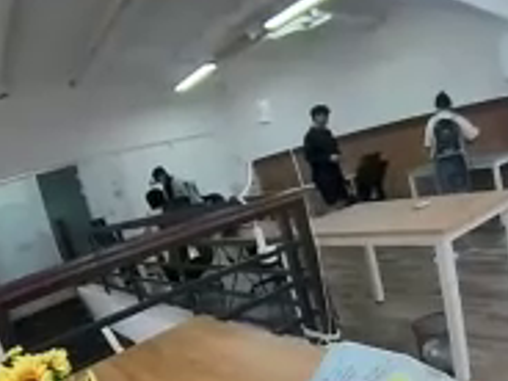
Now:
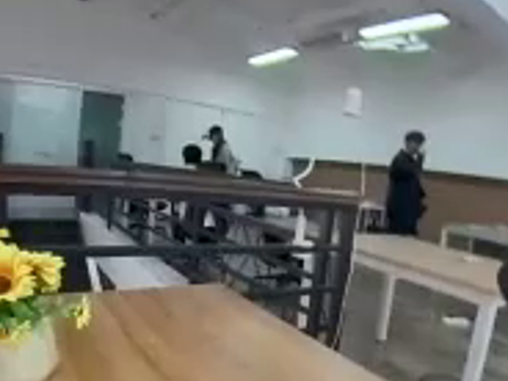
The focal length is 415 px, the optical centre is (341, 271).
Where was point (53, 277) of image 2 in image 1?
[63, 365]
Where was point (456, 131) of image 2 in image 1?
[389, 77]
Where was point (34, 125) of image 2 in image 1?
[4, 224]
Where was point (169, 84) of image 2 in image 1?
[112, 138]
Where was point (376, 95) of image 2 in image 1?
[303, 74]
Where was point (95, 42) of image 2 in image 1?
[28, 129]
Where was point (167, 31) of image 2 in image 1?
[89, 92]
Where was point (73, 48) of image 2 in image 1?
[11, 142]
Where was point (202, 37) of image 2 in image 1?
[124, 84]
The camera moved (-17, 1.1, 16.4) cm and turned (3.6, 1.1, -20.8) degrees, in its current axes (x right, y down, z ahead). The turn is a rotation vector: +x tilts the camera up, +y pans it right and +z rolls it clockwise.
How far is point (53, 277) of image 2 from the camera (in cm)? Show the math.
Same point in image 1: (63, 365)
Lens distortion: too large to triangulate
Depth ≈ 45.5 cm
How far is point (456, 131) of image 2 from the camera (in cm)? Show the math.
Same point in image 1: (389, 77)
Lens distortion: too large to triangulate
Depth ≈ 481.8 cm
